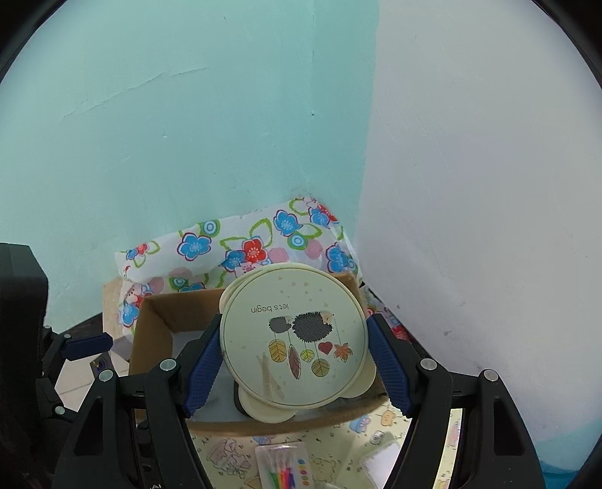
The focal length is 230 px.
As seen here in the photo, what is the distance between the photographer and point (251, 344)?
0.099 meters

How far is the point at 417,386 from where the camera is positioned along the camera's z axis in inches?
2.52

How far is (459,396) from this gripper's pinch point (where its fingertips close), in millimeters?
94

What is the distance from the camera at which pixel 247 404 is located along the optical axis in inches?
3.54

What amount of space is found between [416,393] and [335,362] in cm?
4.8

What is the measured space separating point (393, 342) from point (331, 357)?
32mm

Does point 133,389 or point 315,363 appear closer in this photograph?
point 133,389

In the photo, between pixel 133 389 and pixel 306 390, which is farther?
pixel 306 390

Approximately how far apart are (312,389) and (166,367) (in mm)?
67

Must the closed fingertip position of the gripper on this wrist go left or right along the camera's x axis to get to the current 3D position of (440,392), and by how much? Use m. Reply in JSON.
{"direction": "right", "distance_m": 0.046}

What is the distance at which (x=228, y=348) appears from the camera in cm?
9.6

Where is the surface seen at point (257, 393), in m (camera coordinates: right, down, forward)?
(-0.019, 0.064, 0.091)

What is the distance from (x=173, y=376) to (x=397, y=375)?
3.29 inches

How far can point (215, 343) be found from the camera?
9.3cm

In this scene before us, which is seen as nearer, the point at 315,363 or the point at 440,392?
the point at 440,392

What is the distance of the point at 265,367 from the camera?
0.097m

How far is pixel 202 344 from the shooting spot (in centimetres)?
8.5

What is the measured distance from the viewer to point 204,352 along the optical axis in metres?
0.082

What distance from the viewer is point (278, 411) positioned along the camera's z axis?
0.301 ft

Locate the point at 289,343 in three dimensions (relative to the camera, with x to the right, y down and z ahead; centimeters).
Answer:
(-0.5, 4.1, 10.3)

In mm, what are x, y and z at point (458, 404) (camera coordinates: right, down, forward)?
(61, 57, 57)

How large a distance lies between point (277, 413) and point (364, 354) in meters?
0.053

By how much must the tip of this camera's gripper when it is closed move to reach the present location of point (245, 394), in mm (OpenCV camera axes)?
(-26, 29, -38)
